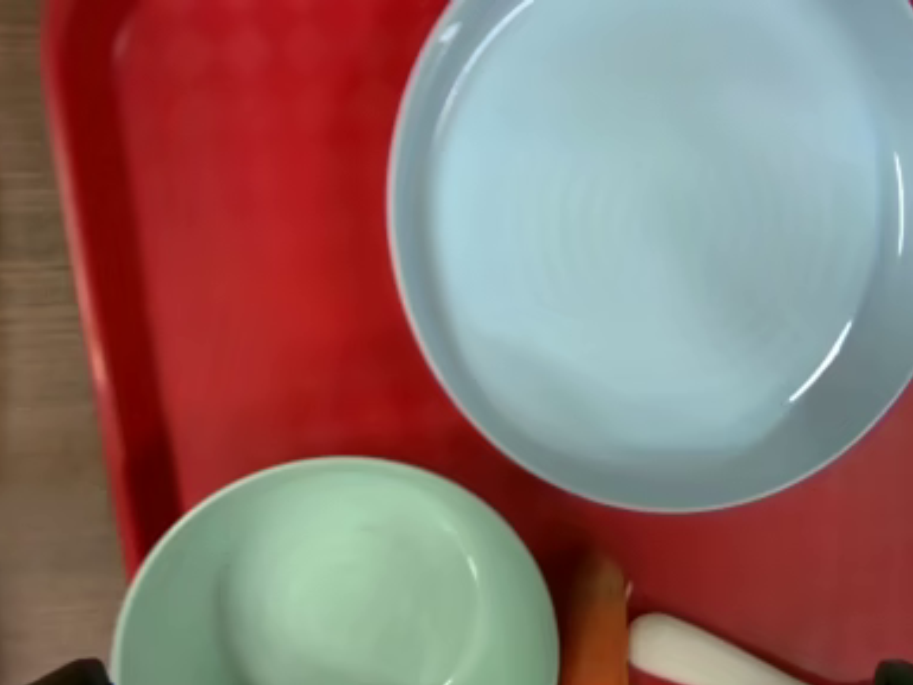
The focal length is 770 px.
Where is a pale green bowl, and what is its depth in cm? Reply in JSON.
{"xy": [335, 660], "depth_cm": 25.5}
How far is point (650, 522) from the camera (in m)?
0.268
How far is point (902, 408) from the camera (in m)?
0.277
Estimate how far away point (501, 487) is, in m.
0.258
